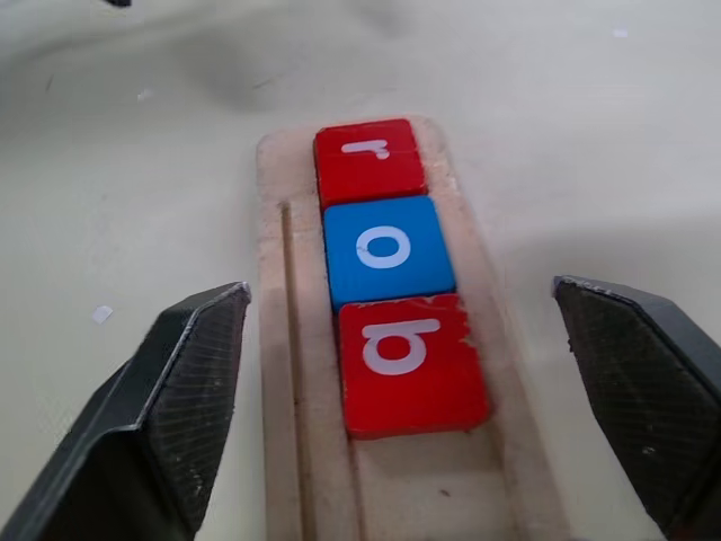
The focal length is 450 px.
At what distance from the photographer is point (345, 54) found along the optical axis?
0.603ft

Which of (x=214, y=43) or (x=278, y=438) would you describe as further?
(x=214, y=43)

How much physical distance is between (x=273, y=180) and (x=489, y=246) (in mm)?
71

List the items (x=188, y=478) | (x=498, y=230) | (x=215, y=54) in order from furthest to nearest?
(x=215, y=54) > (x=498, y=230) > (x=188, y=478)

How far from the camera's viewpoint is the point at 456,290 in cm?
11.7

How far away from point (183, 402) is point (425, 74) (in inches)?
6.13

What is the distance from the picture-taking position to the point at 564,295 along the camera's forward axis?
9.5 centimetres

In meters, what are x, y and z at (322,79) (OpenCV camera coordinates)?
(-0.013, -0.076, 0.176)

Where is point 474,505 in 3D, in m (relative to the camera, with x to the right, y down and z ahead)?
(0.025, 0.049, 0.092)

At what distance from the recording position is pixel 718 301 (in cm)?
11.9

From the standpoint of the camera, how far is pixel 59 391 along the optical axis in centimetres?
11.3

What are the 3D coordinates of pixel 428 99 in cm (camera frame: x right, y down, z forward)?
(2.8, -6.4, 16.7)

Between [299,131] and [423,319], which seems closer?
[423,319]

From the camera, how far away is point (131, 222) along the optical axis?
0.463ft

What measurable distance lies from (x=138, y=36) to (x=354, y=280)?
0.519 ft

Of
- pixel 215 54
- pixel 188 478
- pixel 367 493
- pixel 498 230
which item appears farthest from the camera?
pixel 215 54

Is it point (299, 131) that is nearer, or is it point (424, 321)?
point (424, 321)

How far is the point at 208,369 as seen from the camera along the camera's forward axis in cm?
7.4

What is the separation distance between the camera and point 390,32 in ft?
0.625

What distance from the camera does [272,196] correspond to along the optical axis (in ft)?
0.455

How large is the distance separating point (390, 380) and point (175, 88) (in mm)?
145

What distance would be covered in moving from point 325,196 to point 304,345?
45 millimetres
